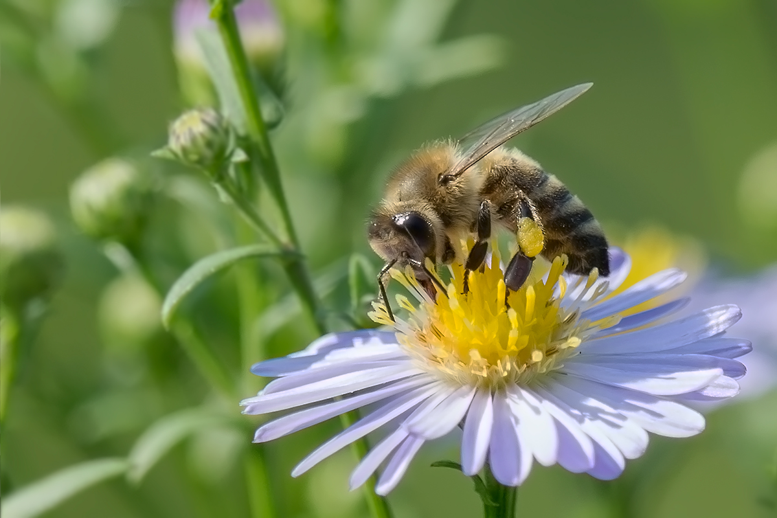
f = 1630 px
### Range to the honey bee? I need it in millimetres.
Approximately 95 millimeters.

